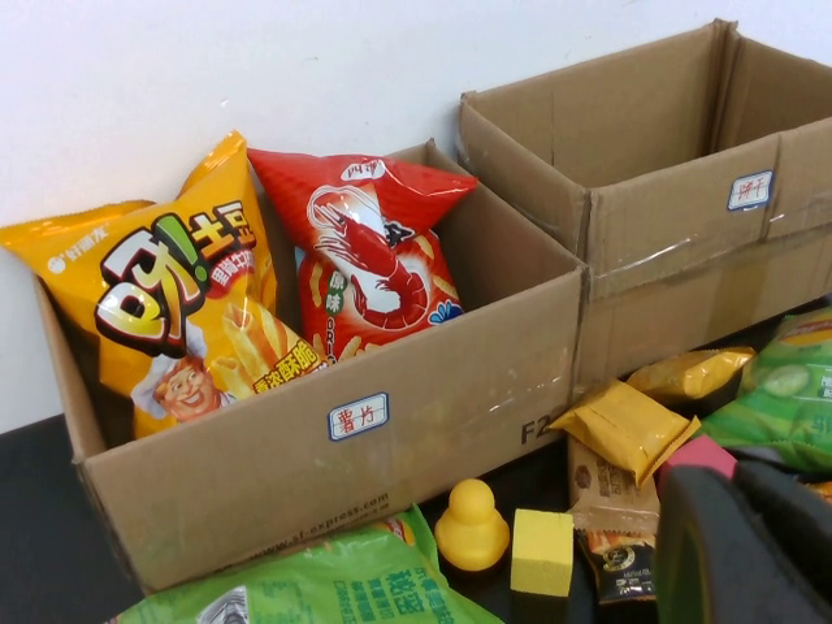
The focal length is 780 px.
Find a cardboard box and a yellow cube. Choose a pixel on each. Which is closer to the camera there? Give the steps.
Cardboard box: at (657, 117), depth: about 73.8 cm
Yellow cube: at (541, 551), depth: about 48.1 cm
Comparison: 48.1 < 73.8
Closer to the camera: yellow cube
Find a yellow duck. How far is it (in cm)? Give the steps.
Position in the image: (472, 532)
Opposite edges: (451, 491), (487, 566)
Size in pixels = sqrt((487 - 451)^2 + (566 - 491)^2) = 83 px
Physical size: about 5.2 cm
Depth = focal length * physical size / size in pixels = 780 * 5.2 / 83 = 48.9 cm
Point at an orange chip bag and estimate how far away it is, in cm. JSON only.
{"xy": [172, 282], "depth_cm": 50.1}
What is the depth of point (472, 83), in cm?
65.2
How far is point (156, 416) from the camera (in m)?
0.478
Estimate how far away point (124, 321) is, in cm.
50.6
